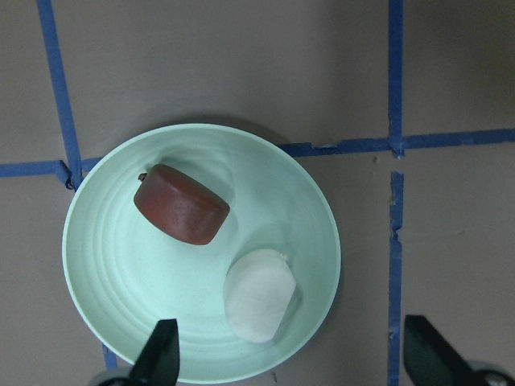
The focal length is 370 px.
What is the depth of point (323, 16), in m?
0.253
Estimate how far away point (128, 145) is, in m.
0.245
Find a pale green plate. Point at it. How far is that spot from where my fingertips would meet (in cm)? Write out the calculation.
Where the fingertips would meet: at (288, 328), depth ≈ 16.0 cm
Pale green plate: at (133, 277), depth ≈ 29.0 cm
Forward = object depth − fingertip depth = 29.0 − 16.0 = 13.0 cm
Right of the fingertips ≈ -11.1 cm
Down from the fingertips ≈ 0.7 cm
Distance = √(forward² + right² + down²) = √(13.0² + (-11.1)² + 0.7²) = 17.1 cm
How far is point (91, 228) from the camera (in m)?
0.272
